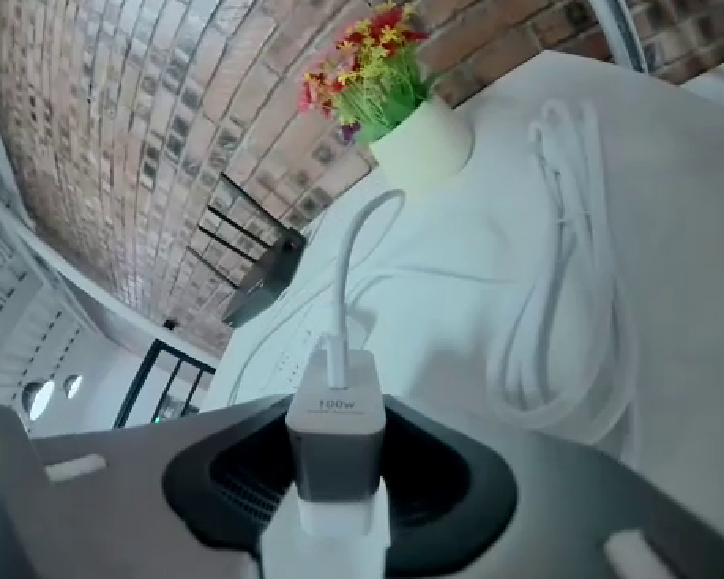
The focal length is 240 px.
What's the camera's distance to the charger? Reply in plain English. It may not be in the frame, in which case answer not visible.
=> The camera's distance to the charger comes out to 2.7 in.
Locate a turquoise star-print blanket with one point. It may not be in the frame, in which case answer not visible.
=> not visible
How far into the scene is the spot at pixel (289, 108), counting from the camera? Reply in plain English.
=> The camera's distance to the spot at pixel (289, 108) comes out to 13.9 in.
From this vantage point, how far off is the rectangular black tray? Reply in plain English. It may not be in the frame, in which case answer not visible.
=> not visible
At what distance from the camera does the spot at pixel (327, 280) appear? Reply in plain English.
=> The camera's distance to the spot at pixel (327, 280) comes out to 12.4 in.
